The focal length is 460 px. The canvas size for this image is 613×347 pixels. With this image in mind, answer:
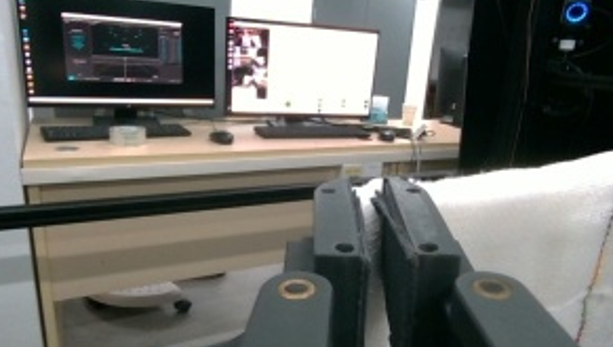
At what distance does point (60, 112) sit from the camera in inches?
61.71

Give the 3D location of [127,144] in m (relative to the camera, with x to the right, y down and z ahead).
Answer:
(-0.506, -0.083, 1.309)

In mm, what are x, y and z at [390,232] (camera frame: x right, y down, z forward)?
(16, 11, 88)

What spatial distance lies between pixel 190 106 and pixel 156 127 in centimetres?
18.4

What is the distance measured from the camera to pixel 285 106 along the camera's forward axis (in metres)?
1.777

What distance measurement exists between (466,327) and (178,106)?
5.472 feet

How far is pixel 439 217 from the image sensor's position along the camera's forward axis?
8.6 cm

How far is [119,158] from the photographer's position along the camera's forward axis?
120.8 cm

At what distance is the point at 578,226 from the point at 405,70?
5203mm

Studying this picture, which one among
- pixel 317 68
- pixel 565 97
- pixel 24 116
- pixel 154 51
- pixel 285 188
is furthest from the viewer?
pixel 317 68

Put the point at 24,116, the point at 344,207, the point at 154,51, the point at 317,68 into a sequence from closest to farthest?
the point at 344,207 → the point at 24,116 → the point at 154,51 → the point at 317,68

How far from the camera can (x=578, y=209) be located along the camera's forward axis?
136 mm

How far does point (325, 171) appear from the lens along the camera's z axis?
4.999 feet

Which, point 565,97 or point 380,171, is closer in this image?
point 565,97

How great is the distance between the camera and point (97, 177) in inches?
46.30

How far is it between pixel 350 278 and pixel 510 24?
1.483m

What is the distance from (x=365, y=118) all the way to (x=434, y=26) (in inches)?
145.63

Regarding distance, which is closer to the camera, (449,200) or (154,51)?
(449,200)

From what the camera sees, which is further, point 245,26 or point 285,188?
point 245,26

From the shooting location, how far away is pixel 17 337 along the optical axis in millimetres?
1203

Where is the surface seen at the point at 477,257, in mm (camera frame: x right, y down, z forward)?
(44, 22, 115)

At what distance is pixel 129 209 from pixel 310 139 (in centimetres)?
79.4

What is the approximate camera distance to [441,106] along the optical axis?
248.3 cm
